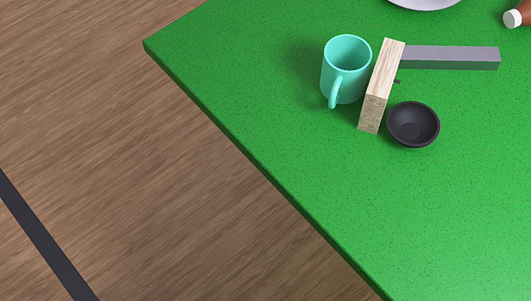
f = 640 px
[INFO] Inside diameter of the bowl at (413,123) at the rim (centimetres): 7 centimetres
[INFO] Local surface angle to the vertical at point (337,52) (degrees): 0 degrees
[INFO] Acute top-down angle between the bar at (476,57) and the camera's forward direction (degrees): 90 degrees
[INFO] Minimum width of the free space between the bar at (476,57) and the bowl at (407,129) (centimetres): 8 centimetres
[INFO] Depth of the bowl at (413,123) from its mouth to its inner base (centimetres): 2 centimetres
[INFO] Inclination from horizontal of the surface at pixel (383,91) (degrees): 0 degrees
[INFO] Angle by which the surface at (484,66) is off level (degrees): 90 degrees
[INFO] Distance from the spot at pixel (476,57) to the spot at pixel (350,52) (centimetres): 21 centimetres
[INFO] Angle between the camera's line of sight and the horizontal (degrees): 60 degrees
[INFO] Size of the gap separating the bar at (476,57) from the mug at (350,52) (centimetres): 5 centimetres
